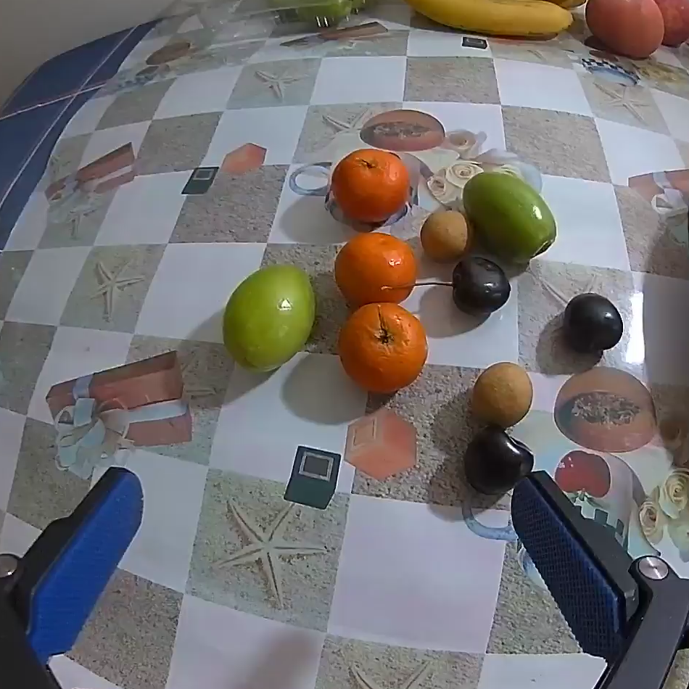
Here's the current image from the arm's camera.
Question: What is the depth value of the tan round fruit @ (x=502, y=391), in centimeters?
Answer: 16.0 cm

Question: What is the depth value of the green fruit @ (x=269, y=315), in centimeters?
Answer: 17.9 cm

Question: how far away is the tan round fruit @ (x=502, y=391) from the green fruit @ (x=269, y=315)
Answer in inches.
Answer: 3.8 in

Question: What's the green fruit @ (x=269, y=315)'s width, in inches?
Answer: 1.5 in

